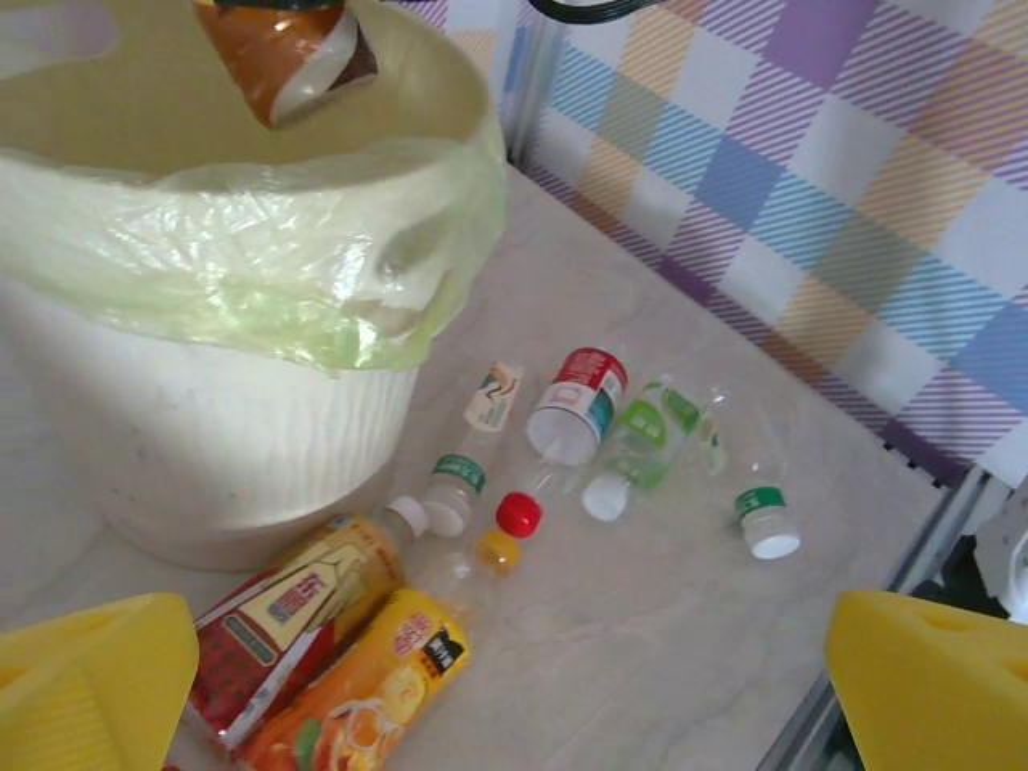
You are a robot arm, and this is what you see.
* **the green-label bottle located at 644,442 range from camera:** 0.52 m
* **true width of the red-and-white bottle located at 579,403:** 0.06 m
* **physical length of the red-and-white bottle located at 579,403:** 0.11 m
* **closer to viewer the red-label tea bottle located at 281,620 vs the loose red cap:** the red-label tea bottle
* **deeper of the red-and-white bottle located at 579,403 and the orange juice bottle located at 362,683:** the red-and-white bottle
